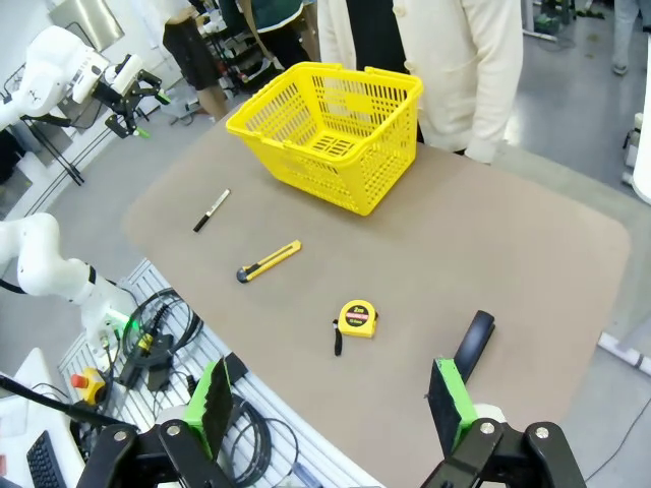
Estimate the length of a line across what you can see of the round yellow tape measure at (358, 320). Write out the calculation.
Physical size ≈ 7.6 cm
Edges: (336, 333), (376, 310)
Size in pixels = sqrt((376 - 336)^2 + (333 - 310)^2) = 46 px
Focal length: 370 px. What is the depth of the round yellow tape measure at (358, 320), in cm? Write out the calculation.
Depth = focal length * physical size / size in pixels = 370 * 7.6 / 46 = 61.1 cm
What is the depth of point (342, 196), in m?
0.692
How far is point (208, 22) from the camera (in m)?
2.881
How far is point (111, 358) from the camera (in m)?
0.867
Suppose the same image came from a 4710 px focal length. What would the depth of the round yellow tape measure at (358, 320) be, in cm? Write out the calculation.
Depth = focal length * physical size / size in pixels = 4710 * 7.6 / 46 = 778.2 cm
